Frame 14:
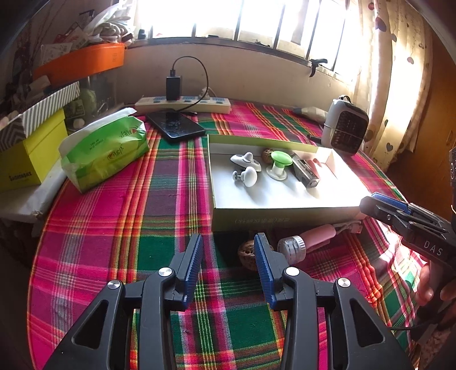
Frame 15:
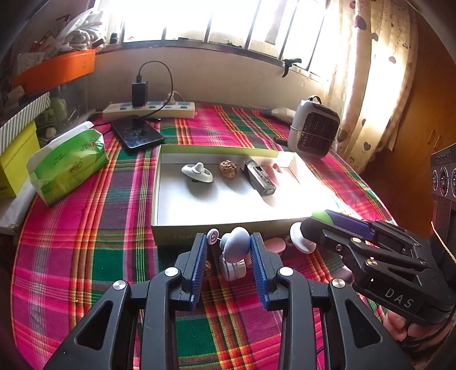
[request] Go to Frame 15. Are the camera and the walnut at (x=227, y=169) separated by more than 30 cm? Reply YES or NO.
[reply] NO
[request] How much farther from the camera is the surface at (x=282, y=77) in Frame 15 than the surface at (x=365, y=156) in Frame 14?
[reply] 10.5 cm
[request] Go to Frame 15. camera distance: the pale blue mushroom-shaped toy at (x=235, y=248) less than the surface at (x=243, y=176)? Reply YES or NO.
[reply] YES
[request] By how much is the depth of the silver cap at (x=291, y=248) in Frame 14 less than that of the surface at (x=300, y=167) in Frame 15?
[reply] 15.3 cm
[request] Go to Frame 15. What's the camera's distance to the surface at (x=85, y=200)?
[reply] 18.2 cm
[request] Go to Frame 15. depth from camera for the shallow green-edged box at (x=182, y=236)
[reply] 16.4 cm
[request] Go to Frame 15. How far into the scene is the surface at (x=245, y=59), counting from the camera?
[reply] 47.2 cm
